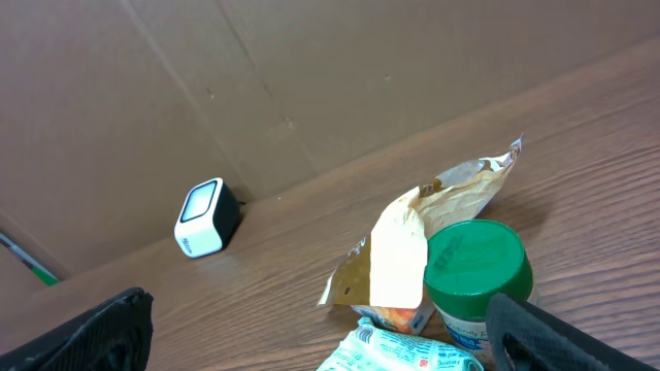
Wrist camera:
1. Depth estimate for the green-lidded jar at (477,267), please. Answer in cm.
It's roughly 20.0cm from the lens.
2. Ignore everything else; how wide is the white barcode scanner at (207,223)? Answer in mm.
Something like 123mm.
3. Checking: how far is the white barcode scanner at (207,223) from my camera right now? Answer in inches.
I'd estimate 22.2in.
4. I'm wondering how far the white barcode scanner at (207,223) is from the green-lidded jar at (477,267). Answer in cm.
roughly 46.6cm
